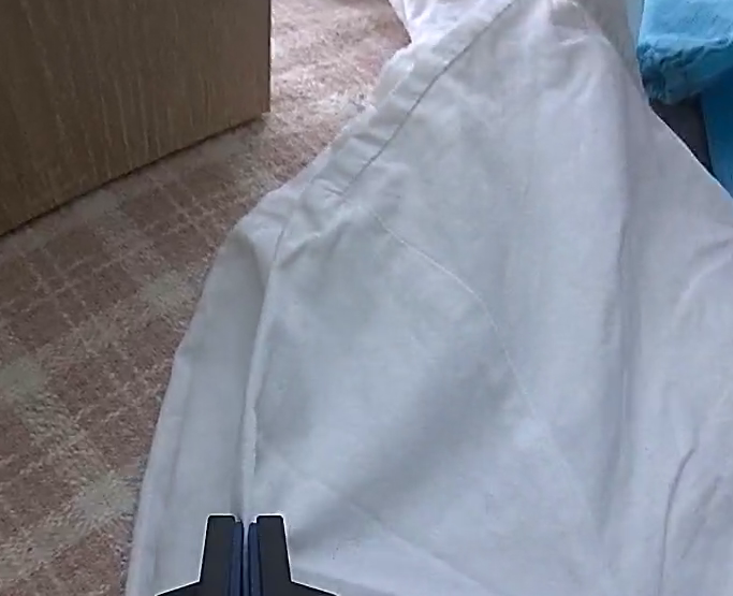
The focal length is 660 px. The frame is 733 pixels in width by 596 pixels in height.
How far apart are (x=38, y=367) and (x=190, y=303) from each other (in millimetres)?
40

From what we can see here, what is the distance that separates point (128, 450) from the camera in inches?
5.26

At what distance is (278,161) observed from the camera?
0.19 meters

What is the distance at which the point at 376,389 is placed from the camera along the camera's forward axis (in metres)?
0.14

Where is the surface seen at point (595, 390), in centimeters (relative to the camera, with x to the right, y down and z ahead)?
(5.9, 2.2, 16.2)

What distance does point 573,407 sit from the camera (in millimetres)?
158

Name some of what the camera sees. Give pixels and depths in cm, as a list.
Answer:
- white cotton button-up shirt (527,322): 16.5 cm

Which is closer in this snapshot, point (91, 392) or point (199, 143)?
point (91, 392)

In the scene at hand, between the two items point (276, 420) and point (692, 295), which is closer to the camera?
point (276, 420)

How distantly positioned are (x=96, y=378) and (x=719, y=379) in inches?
6.95

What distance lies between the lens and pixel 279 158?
0.19m

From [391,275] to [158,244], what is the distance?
60mm

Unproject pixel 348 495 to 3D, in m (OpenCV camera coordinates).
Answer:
(-0.003, 0.040, 0.131)

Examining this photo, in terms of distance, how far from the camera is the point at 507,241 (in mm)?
172

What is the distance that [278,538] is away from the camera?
0.10 metres

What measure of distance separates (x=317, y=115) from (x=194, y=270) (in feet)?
0.23

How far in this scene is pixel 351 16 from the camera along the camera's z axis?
24.0 cm
